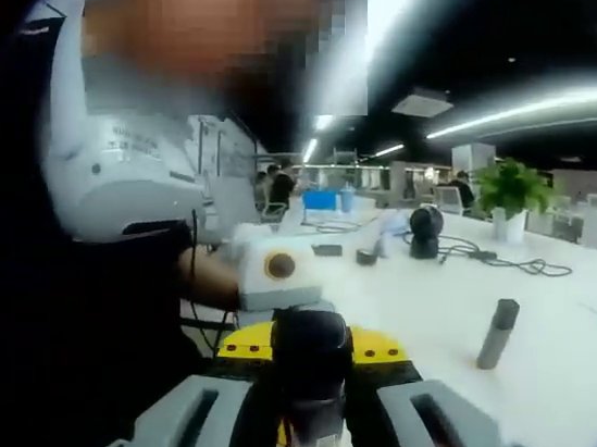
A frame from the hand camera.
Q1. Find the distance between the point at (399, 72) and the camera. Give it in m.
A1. 2.53

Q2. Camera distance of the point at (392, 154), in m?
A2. 4.88

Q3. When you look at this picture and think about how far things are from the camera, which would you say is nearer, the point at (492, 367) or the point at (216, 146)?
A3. point at (492, 367)

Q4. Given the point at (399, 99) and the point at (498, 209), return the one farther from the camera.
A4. point at (399, 99)

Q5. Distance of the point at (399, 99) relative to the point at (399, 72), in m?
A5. 0.78

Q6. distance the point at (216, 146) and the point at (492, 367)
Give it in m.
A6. 3.61

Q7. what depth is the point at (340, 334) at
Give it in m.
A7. 0.08

